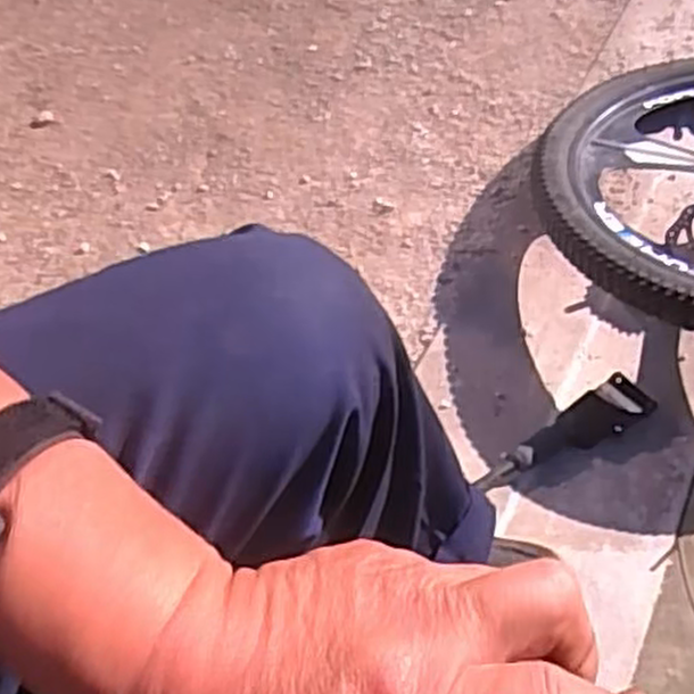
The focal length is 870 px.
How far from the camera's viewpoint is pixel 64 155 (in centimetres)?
112.3

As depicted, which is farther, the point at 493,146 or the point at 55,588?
the point at 493,146

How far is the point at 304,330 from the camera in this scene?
35.6 centimetres

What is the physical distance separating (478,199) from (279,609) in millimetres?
830

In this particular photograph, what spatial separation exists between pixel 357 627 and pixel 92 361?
0.495 feet

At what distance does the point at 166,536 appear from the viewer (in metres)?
0.29

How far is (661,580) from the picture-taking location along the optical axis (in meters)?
0.78

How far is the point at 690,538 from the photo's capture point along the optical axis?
79.5 centimetres

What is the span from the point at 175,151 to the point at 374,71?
293 millimetres

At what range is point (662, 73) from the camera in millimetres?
1059

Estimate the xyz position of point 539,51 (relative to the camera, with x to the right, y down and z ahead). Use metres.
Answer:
(0.268, -0.410, 1.158)

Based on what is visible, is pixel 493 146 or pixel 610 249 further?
pixel 493 146

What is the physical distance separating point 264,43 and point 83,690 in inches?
42.91

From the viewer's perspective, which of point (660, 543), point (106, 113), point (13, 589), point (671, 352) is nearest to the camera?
point (13, 589)

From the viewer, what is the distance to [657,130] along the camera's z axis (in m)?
1.04

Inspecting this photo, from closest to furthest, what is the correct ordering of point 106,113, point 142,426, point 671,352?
point 142,426
point 671,352
point 106,113

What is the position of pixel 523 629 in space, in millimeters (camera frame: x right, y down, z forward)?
(53, 82, 259)

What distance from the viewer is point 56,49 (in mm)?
1243

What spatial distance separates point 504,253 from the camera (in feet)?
3.25

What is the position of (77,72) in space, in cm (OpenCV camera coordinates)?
(-36.7, -38.1, 120.8)

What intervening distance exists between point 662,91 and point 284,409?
868 mm

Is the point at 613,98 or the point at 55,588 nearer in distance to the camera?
the point at 55,588

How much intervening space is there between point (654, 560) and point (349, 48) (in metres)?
0.79
